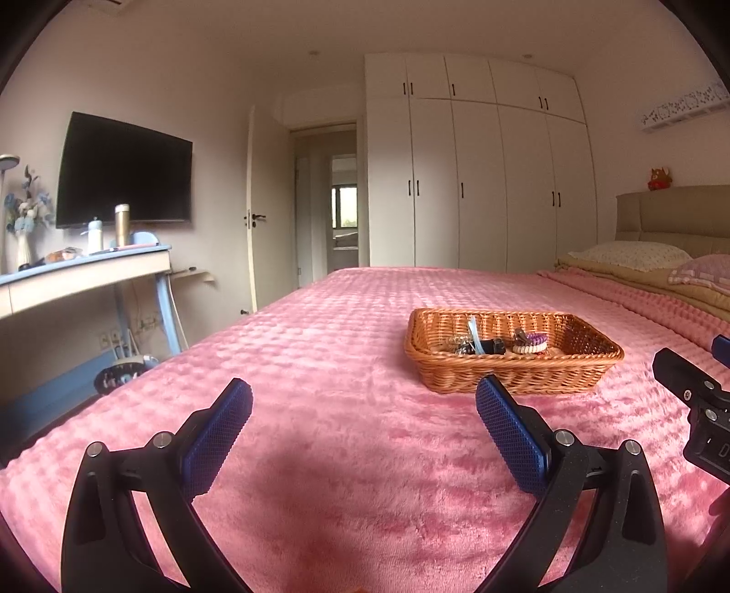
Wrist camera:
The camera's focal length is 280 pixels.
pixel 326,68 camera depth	81.5 in
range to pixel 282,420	10.1 in
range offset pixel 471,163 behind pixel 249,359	60.3 in
